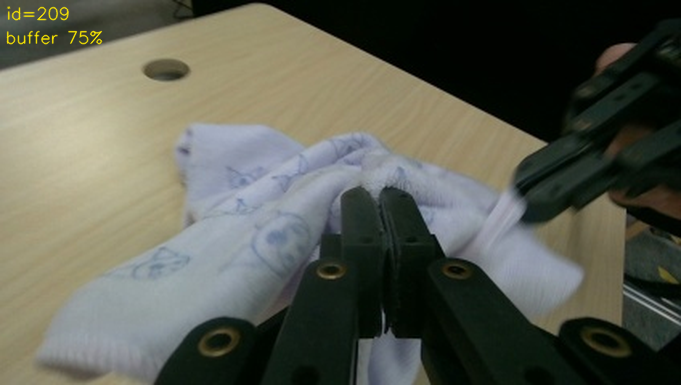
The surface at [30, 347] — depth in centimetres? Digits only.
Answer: 20.0
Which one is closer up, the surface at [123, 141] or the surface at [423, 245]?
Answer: surface at [423, 245]
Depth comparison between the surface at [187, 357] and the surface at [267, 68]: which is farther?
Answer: surface at [267, 68]
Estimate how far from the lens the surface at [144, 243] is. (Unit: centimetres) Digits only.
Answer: 25.6
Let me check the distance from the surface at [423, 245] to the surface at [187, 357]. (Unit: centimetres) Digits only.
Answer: 5.0
